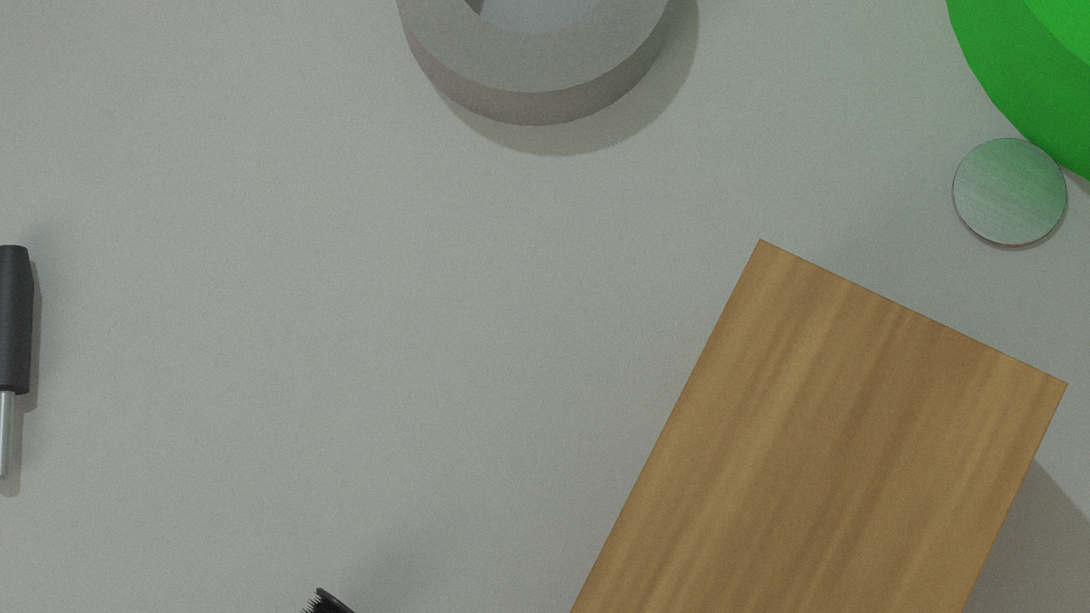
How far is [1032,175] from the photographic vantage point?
1.559ft

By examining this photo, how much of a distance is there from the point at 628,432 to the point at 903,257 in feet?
0.214

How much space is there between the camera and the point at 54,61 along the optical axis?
492 mm

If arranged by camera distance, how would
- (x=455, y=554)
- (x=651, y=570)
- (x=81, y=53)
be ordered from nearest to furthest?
(x=651, y=570) < (x=455, y=554) < (x=81, y=53)

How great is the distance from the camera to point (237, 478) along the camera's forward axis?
46.7 cm

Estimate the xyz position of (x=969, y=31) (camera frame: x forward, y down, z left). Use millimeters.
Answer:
(475, -55, -84)

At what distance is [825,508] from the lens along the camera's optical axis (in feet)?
1.343

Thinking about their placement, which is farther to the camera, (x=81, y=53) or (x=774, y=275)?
(x=81, y=53)

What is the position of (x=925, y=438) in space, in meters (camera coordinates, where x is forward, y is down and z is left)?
(0.412, 0.023, -0.066)

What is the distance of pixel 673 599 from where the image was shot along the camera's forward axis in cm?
40.6

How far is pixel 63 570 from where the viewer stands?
1.519 feet

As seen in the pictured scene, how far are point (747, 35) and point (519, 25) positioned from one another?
0.153ft

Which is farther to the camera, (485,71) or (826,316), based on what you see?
(485,71)

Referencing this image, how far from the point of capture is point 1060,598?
17.88 inches

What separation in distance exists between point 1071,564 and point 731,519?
0.275 feet

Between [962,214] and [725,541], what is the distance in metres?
0.102

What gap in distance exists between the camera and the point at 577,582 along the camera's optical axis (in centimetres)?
45.8
